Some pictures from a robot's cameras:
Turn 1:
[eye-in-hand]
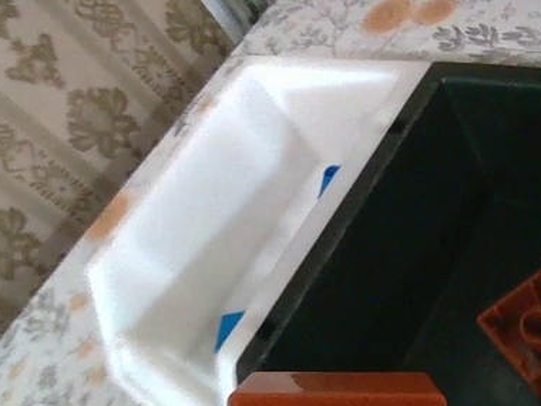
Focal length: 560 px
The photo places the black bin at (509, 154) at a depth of 22.0 centimeters.
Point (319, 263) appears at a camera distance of 18.9 centimeters.
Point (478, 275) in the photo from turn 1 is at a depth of 23.6 centimeters.
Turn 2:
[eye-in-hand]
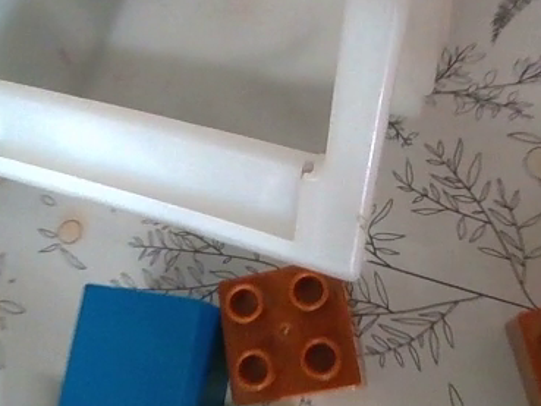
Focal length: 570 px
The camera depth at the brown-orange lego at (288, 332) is 13.6 centimeters.
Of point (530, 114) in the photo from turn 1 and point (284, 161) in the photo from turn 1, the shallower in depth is point (530, 114) in the photo from turn 1.
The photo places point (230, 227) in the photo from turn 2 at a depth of 13.5 centimeters.
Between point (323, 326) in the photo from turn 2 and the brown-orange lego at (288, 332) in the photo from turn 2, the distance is 0.9 centimeters.
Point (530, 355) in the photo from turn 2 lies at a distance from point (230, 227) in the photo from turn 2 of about 7.2 centimeters.
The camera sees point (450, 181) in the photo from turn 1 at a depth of 22.6 centimeters.
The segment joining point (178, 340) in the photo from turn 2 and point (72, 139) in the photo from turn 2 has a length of 5.7 centimeters.
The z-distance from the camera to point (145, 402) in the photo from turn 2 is 12.7 centimeters.
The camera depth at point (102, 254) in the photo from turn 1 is 27.3 centimeters.
